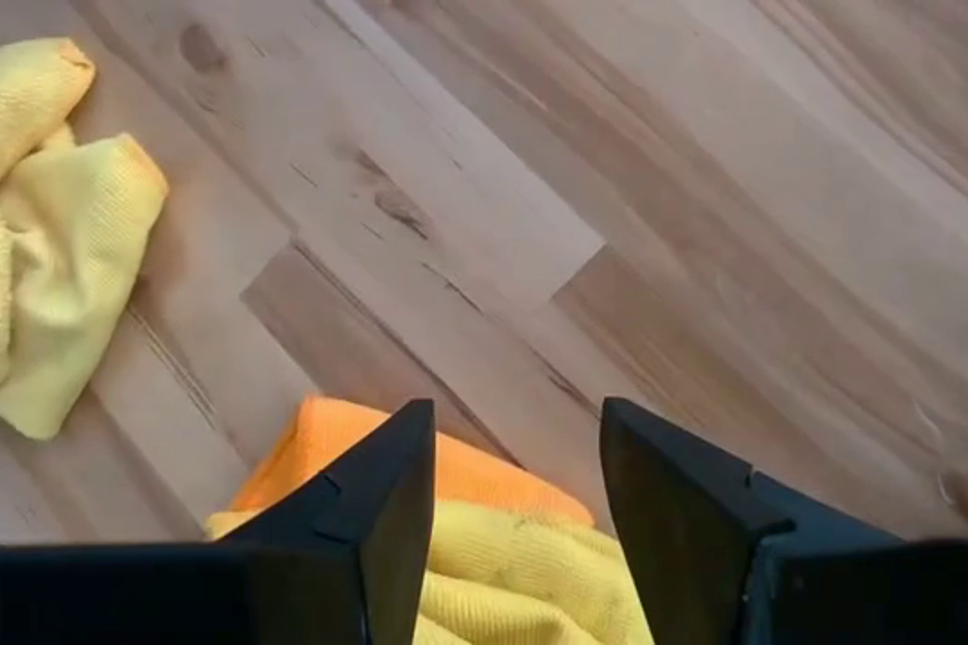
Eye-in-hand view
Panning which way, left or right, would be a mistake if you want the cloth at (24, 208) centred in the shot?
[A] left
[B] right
B
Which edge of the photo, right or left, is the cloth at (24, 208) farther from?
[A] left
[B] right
B
